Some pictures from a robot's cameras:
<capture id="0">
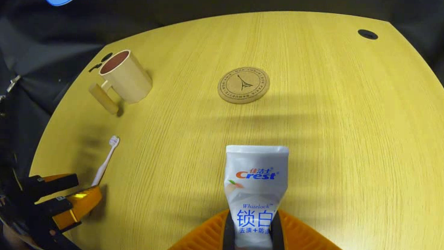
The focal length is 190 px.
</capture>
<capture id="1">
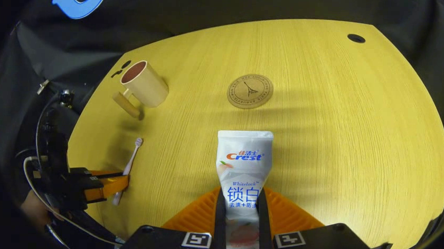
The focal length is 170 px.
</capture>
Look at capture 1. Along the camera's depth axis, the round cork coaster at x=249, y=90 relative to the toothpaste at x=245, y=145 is farther.
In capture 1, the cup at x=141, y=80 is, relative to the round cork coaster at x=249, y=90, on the left.
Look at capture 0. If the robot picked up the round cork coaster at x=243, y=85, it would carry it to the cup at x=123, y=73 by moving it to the left in the frame.
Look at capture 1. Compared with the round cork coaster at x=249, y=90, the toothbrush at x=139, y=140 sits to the left in the photo.
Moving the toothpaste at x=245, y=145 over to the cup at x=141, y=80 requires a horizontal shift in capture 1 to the left.
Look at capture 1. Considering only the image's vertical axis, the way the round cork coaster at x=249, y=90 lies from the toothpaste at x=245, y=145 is up.
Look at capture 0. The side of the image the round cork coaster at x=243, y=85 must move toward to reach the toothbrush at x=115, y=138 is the left.
